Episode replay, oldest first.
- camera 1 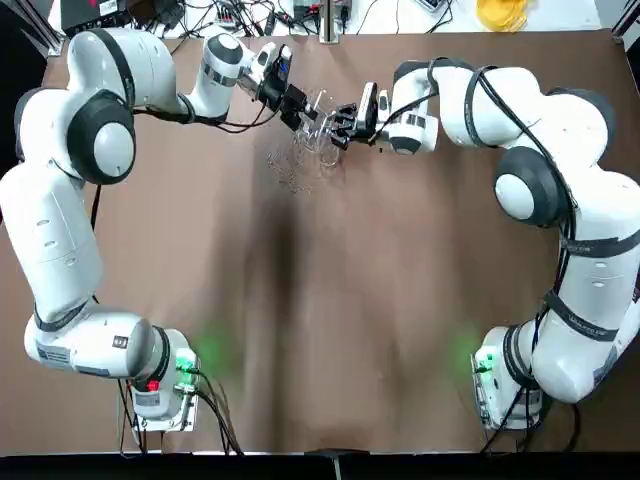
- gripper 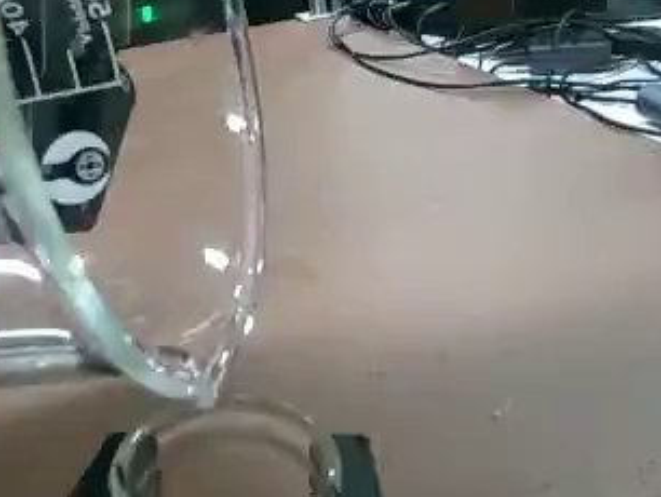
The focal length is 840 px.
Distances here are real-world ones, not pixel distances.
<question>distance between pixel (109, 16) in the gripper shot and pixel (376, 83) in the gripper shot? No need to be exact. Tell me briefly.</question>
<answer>Close to 0.73 m.</answer>
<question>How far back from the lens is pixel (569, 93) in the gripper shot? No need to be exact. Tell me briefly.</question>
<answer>It's roughly 0.83 m from the lens.</answer>
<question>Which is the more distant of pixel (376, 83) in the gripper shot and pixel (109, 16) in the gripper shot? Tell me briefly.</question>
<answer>It would be pixel (376, 83) in the gripper shot.</answer>
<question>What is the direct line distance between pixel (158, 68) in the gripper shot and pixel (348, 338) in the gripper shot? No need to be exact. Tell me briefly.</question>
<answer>approx 0.25 m</answer>
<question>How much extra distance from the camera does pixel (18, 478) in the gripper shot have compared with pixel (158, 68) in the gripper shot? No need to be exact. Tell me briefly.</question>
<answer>About 0.14 m further away.</answer>
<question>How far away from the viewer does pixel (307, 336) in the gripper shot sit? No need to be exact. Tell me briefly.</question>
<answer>Roughly 0.47 m from the viewpoint.</answer>
